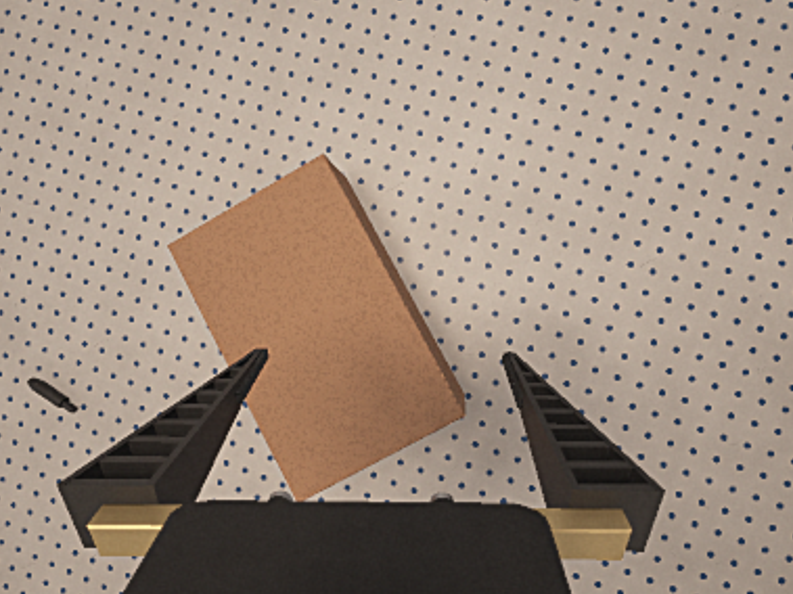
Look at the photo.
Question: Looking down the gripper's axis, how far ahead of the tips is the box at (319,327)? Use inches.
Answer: 3.1

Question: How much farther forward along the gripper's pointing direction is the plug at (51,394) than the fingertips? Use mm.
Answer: 118

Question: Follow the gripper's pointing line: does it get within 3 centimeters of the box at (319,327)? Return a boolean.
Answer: False

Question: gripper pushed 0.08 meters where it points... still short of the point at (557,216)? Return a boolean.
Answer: True

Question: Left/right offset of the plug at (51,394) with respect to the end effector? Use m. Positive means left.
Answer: +0.260

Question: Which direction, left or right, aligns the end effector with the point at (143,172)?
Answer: left

